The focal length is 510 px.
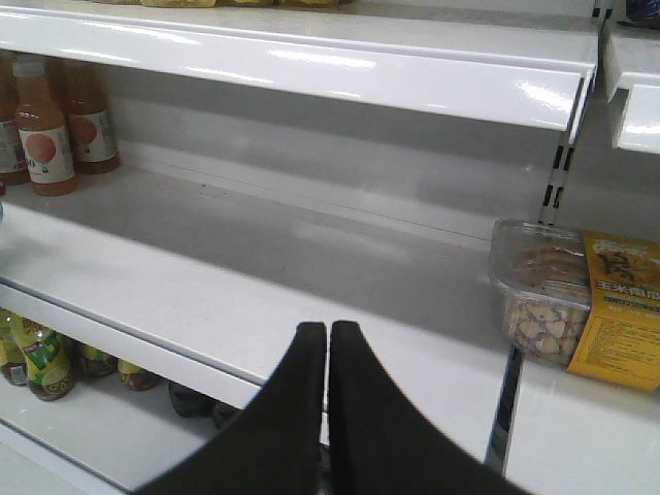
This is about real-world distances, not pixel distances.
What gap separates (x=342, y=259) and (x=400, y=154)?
160 mm

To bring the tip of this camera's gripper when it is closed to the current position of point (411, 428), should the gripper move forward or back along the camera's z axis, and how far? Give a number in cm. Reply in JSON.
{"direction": "back", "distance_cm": 4.5}

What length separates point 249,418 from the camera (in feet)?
0.252

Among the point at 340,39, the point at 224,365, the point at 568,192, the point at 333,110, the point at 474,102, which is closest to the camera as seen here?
the point at 474,102

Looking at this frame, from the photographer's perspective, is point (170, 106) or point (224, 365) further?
point (170, 106)

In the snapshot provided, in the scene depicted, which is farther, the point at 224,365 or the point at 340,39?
the point at 224,365

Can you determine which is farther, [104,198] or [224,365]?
[104,198]

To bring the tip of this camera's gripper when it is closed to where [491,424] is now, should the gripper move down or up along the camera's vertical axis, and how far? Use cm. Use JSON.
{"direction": "down", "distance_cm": 13.0}

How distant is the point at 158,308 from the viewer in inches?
22.13

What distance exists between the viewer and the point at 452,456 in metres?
0.067

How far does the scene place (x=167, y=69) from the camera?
0.357 metres

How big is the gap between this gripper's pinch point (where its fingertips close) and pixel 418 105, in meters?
0.201

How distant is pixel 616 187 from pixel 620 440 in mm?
287

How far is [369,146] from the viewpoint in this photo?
0.694m

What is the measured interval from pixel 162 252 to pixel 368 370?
61.9cm

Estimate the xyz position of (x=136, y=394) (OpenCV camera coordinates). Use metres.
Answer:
(-0.313, 0.262, 0.836)

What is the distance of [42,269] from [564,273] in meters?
0.591

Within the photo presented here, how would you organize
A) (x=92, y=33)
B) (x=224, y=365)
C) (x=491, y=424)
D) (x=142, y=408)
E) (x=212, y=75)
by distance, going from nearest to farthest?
(x=212, y=75)
(x=92, y=33)
(x=491, y=424)
(x=224, y=365)
(x=142, y=408)

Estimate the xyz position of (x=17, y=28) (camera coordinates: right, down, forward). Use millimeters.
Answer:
(-251, -166, 413)

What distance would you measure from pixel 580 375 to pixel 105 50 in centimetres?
49.1

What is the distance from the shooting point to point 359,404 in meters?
0.081

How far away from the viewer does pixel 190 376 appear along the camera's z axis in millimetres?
499

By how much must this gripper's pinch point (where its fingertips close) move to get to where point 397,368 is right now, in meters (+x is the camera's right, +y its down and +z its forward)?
(0.065, 0.098, 0.365)

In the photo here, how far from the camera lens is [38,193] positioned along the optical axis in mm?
819

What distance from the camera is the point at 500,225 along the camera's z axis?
0.576 m

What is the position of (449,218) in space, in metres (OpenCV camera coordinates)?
(0.161, -0.020, 0.684)

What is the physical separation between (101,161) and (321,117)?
1.410 ft
